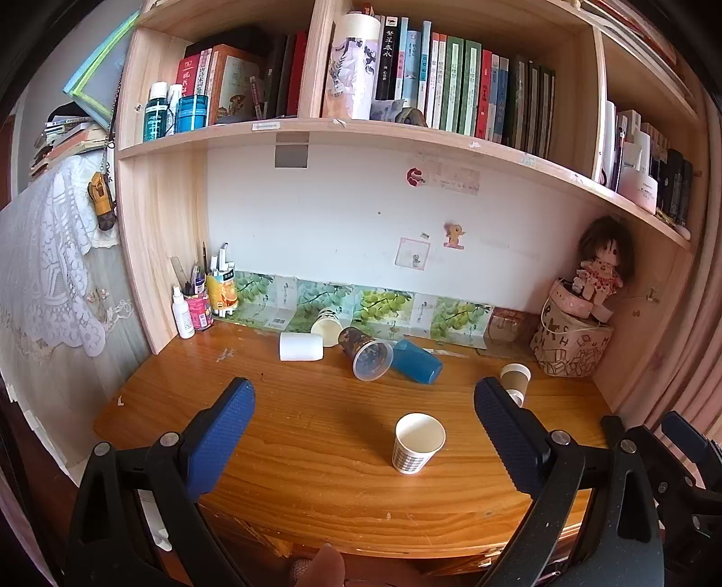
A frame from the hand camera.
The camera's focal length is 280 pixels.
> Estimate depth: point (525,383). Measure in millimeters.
490 millimeters
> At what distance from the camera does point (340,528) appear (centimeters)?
28 centimeters
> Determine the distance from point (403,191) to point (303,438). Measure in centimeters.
54 centimeters
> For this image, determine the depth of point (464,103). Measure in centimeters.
35 centimeters
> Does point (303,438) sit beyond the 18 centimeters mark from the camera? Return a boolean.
True
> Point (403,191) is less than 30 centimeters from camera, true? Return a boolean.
False
